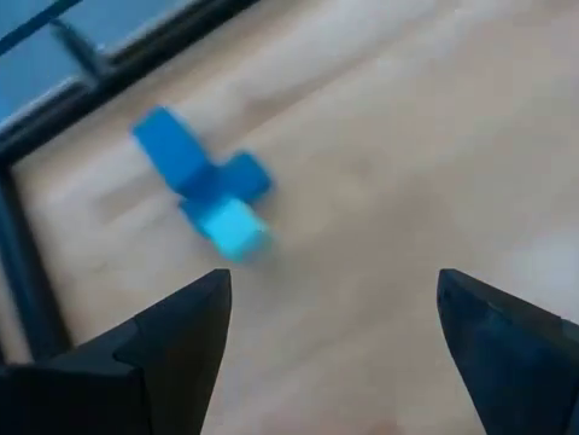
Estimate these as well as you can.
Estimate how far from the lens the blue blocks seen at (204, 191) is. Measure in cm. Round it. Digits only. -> 27
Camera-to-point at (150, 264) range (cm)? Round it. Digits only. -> 29
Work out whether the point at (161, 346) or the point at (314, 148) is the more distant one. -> point at (314, 148)
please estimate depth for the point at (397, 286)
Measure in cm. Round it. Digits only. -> 24
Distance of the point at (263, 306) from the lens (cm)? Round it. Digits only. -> 26
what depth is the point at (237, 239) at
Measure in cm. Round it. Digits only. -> 24
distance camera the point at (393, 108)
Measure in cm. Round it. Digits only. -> 27
